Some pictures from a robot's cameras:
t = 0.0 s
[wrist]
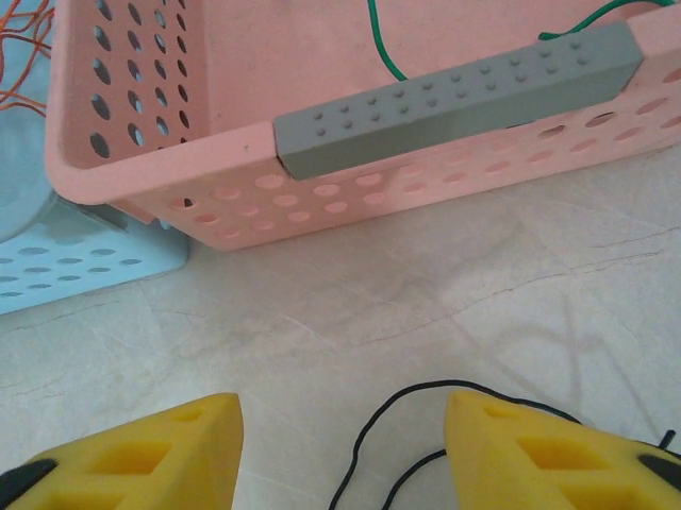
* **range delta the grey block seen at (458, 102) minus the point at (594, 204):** -0.07 m
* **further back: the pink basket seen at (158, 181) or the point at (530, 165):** the point at (530, 165)
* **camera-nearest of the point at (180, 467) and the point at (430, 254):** the point at (180, 467)
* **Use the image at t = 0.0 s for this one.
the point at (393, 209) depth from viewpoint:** 0.17 m
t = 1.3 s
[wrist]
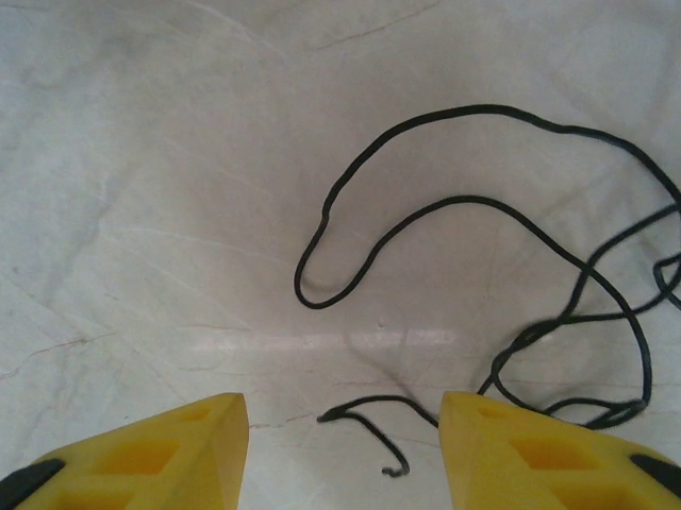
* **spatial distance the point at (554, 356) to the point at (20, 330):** 0.18 m
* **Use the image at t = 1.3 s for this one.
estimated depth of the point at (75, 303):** 0.14 m
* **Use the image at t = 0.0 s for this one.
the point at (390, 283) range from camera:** 0.17 m
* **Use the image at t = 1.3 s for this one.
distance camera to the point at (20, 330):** 0.15 m
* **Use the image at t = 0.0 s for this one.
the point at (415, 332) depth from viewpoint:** 0.16 m
